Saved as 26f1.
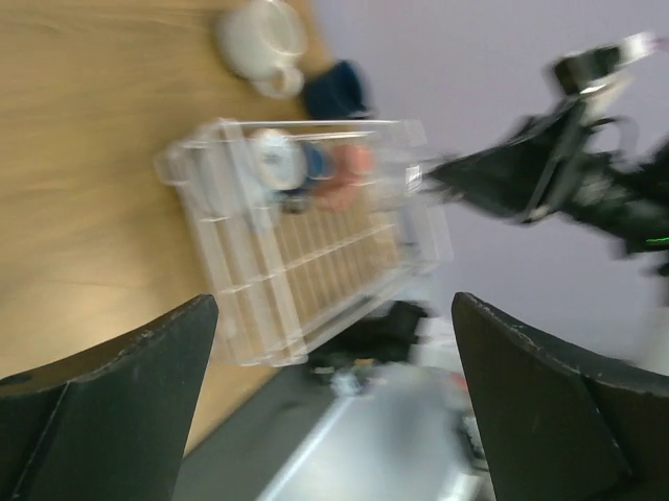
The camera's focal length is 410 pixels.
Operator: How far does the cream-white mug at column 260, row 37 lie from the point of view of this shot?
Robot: Seen from the camera, the cream-white mug at column 260, row 37 lies at a depth of 51.8 cm.
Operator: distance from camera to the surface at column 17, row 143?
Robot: From where the picture was taken, the surface at column 17, row 143 is about 36.5 cm away.
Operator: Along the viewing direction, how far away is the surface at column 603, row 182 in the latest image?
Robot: The surface at column 603, row 182 in the latest image has a depth from the camera of 32.4 cm.
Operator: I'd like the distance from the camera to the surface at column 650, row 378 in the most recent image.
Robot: The camera is separated from the surface at column 650, row 378 in the most recent image by 6.9 cm.
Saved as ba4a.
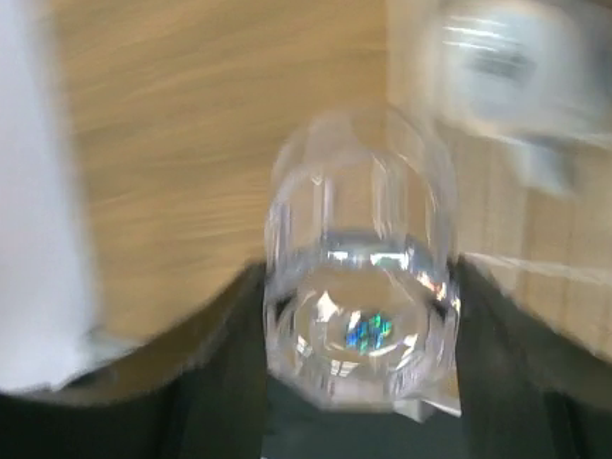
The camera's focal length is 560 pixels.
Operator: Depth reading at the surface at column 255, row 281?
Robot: Looking through the camera, the surface at column 255, row 281 is about 13.1 cm away.
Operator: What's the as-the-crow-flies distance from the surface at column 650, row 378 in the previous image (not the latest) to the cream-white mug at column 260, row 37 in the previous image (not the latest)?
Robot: In the real scene, the surface at column 650, row 378 in the previous image (not the latest) and the cream-white mug at column 260, row 37 in the previous image (not the latest) are separated by 55.8 cm, point to point.
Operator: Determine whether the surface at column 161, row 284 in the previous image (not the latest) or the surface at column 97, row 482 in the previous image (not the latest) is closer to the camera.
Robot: For the surface at column 161, row 284 in the previous image (not the latest) versus the surface at column 97, row 482 in the previous image (not the latest), closer to the camera is the surface at column 97, row 482 in the previous image (not the latest).
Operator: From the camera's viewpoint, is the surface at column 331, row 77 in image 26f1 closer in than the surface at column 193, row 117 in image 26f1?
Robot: nope
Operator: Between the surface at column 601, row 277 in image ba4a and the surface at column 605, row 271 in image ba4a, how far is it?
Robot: From the surface at column 605, row 271 in image ba4a to the surface at column 601, row 277 in image ba4a it is 0.5 cm.
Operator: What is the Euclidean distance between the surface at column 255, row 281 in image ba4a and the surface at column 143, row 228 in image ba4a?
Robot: The distance from the surface at column 255, row 281 in image ba4a to the surface at column 143, row 228 in image ba4a is 62.9 cm.
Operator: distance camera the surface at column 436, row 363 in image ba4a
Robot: The camera depth at the surface at column 436, row 363 in image ba4a is 14.0 cm.
